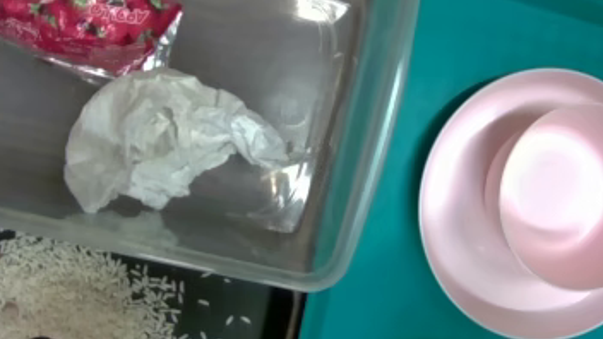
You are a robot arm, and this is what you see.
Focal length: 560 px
Q: does the camera sit more than 18 cm from the surface at (244, 136)
A: yes
Q: How far is the surface at (322, 129) from me, looking through this camera (centimeters)? No need to be exact.
A: 37 cm
Q: How far is the surface at (417, 141) to the surface at (132, 161) (centimeters)? No need to be exact.
A: 19 cm
Q: Looking at this photo, what's the depth of the surface at (593, 336) (centimeters)? No need to be exact.
A: 40 cm
Q: The surface at (417, 141) and the surface at (372, 173): which is further from the camera?
A: the surface at (417, 141)
Q: How much farther from the camera is the surface at (547, 107) than the surface at (132, 161) (centimeters)? No need to be exact.
A: 6 cm
Q: Tell me how far it is between the surface at (244, 136) and the surface at (372, 173). Answer in centimeters. No need to be exact.
A: 10 cm
